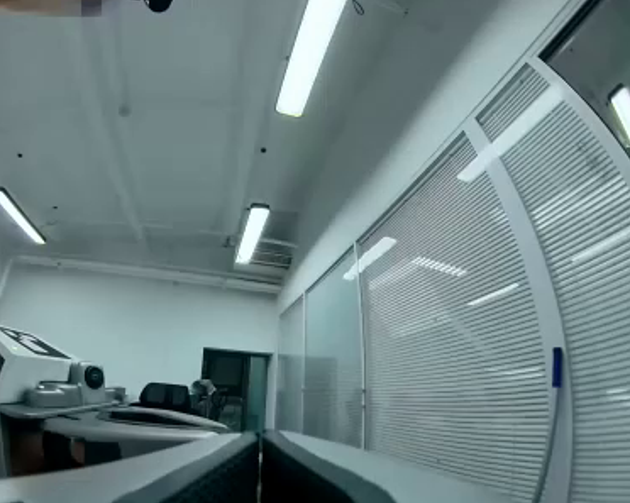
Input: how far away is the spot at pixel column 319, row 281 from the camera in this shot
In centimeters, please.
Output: 294.2
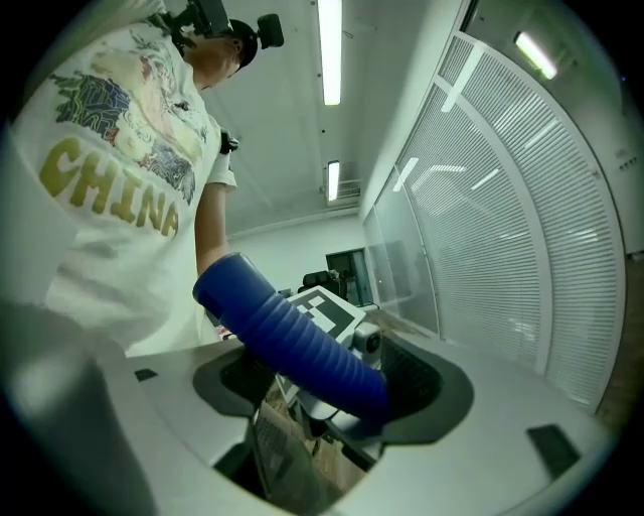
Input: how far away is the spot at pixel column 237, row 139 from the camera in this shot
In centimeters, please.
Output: 206.5
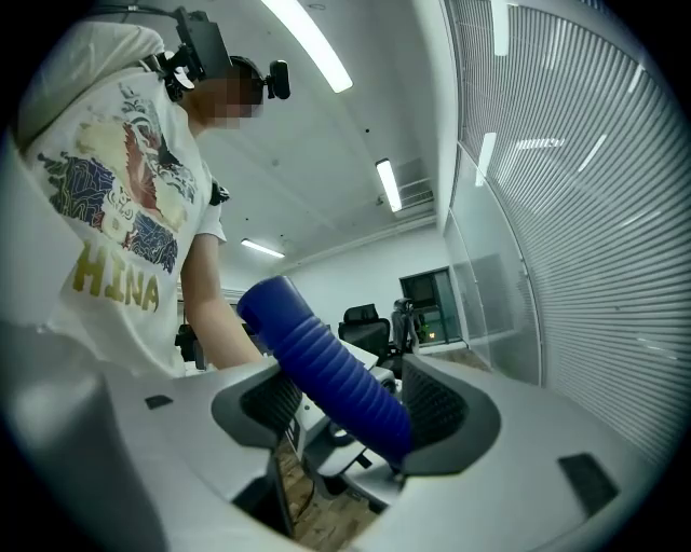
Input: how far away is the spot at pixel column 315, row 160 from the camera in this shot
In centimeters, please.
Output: 245.3
